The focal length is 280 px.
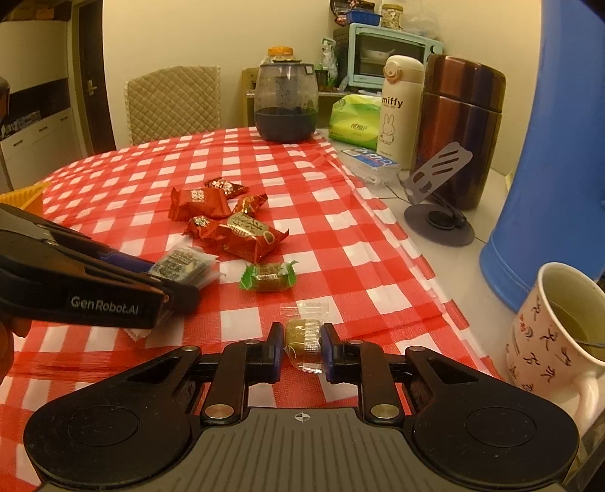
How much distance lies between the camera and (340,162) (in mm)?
395

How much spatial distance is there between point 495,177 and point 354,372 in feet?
1.880

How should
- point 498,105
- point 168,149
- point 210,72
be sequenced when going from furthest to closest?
point 210,72 > point 168,149 > point 498,105

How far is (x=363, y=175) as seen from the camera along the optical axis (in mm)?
373

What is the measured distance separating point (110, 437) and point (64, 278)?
0.061 m

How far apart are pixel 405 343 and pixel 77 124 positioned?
3.524 m

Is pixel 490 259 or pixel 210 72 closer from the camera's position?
pixel 490 259

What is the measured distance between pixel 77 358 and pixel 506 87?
1.230 m

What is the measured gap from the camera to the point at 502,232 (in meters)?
0.212

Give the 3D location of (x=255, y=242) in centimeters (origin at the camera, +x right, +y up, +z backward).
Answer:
(-3.8, 1.5, -22.7)

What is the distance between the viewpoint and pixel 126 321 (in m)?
0.104

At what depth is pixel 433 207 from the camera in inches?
12.94

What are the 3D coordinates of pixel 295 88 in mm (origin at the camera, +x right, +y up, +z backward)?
(-11, 317, -450)

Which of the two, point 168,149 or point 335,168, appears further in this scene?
point 168,149

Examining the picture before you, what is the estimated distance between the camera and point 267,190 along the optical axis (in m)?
0.341

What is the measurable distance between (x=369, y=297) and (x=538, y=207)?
0.161 m

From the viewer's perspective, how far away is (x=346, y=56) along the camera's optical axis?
0.948 metres

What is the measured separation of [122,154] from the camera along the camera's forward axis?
1.729ft

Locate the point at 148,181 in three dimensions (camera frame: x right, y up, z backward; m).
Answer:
(-0.244, 0.127, -0.389)

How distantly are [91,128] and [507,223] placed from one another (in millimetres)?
3641

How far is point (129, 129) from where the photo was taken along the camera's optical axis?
0.974 metres

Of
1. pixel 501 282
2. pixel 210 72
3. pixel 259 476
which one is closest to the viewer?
pixel 259 476

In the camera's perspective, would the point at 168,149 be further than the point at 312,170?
Yes
